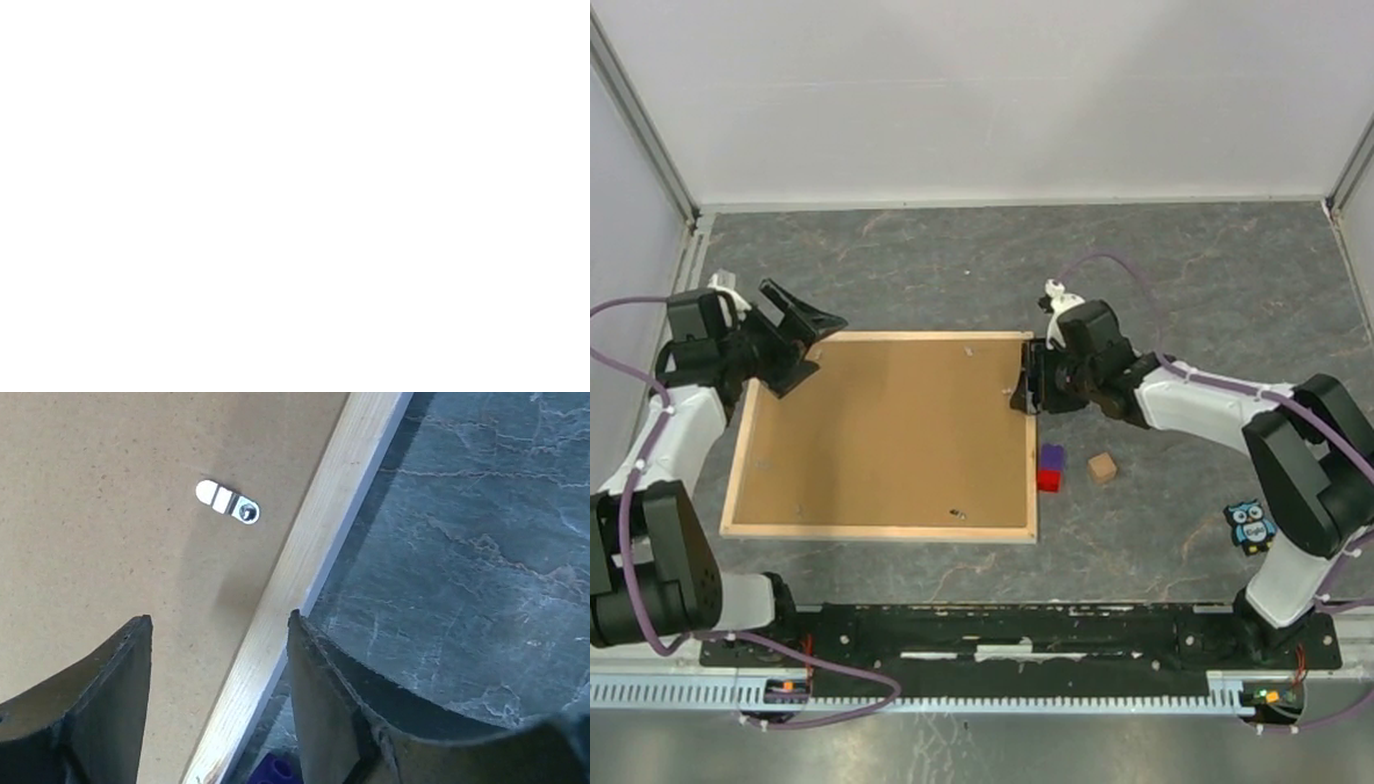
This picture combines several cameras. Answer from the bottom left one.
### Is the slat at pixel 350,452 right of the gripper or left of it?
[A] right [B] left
A

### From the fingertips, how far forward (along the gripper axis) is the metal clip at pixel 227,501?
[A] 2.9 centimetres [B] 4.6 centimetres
B

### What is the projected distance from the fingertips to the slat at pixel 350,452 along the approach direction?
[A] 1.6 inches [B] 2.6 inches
A

